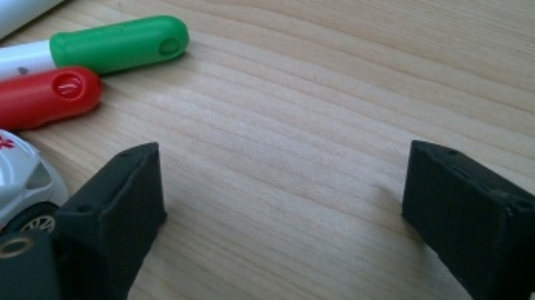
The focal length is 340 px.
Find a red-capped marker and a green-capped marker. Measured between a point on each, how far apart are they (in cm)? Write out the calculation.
Red-capped marker: at (14, 103), depth ≈ 10.7 cm
Green-capped marker: at (133, 43), depth ≈ 12.1 cm
Difference in the image plane ≈ 4.1 cm
Depth difference = 12.1 - 10.7 = 1.4 cm
Straight-line distance = √(difference in the image plane² + depth difference²) = √(4.1² + 1.4²) = 4.3 cm
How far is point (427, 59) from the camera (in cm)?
13.7
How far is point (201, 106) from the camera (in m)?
0.125
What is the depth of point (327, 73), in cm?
13.3
